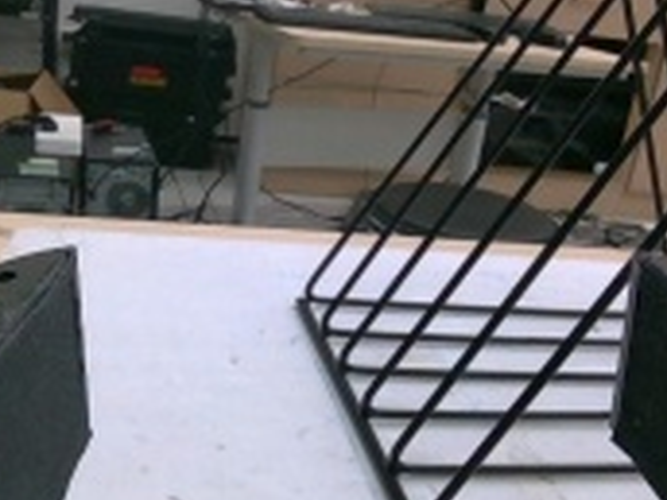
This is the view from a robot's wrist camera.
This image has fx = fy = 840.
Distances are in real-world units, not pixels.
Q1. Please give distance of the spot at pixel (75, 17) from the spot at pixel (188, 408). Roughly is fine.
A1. ~9 feet.

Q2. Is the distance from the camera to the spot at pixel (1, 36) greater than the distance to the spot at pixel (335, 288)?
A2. Yes.

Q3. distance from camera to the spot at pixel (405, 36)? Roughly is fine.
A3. ~5 feet.

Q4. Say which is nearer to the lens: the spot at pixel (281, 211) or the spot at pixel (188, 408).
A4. The spot at pixel (188, 408).

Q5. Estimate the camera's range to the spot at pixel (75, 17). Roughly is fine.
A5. ~9 feet.

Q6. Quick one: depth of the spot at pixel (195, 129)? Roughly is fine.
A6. ~9 feet.

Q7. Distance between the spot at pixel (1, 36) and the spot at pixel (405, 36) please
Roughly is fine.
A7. ~6 feet.

